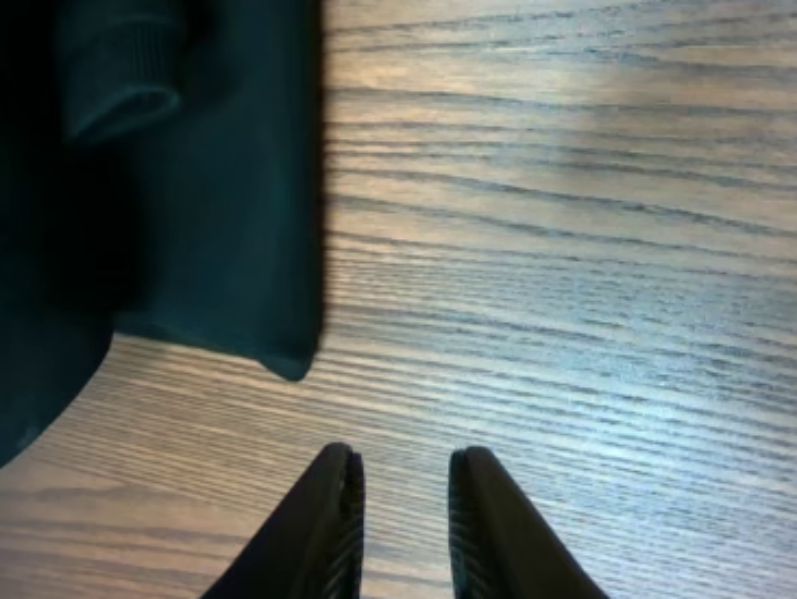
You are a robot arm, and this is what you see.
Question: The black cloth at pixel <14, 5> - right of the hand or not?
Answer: No.

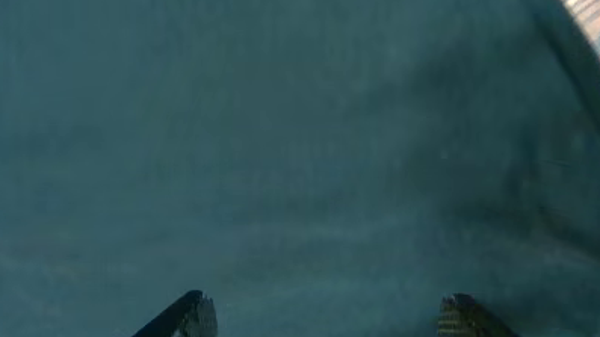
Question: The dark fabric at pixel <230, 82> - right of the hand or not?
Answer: No.

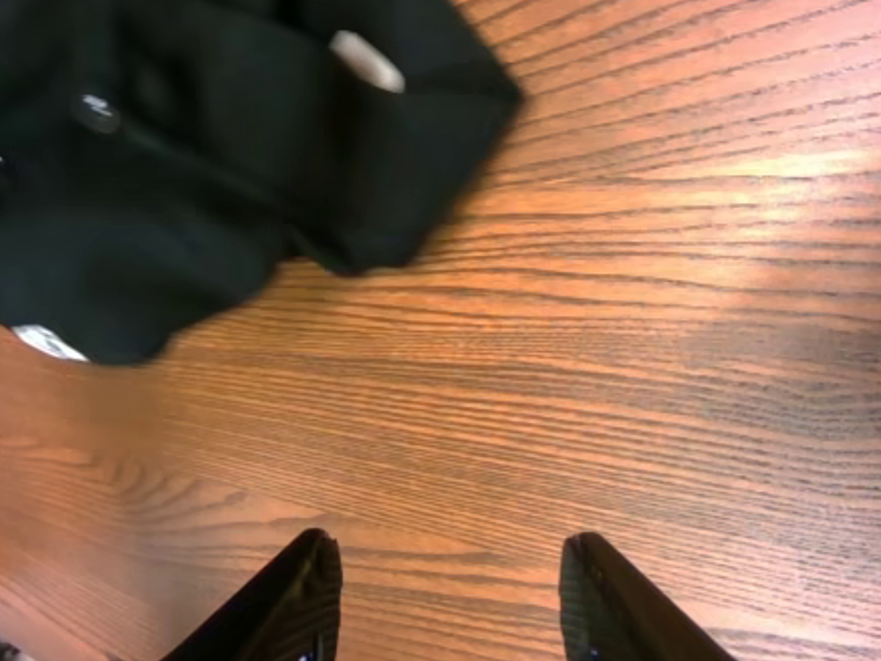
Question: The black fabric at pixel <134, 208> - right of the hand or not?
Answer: No.

